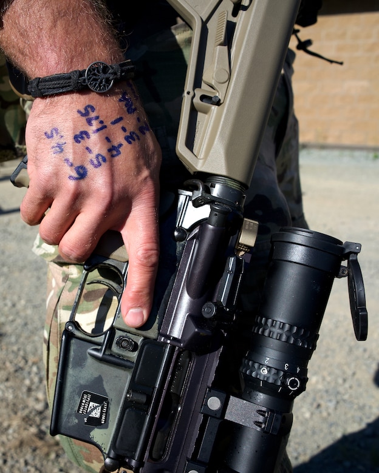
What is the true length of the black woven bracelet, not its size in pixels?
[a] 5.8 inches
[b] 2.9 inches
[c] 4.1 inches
[b] 2.9 inches
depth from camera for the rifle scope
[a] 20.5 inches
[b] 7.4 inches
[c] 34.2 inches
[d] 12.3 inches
[a] 20.5 inches
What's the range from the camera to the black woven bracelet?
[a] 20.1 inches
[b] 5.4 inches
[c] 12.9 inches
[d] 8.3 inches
[a] 20.1 inches
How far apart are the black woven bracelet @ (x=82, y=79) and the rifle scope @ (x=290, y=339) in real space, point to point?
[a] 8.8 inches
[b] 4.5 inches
[a] 8.8 inches
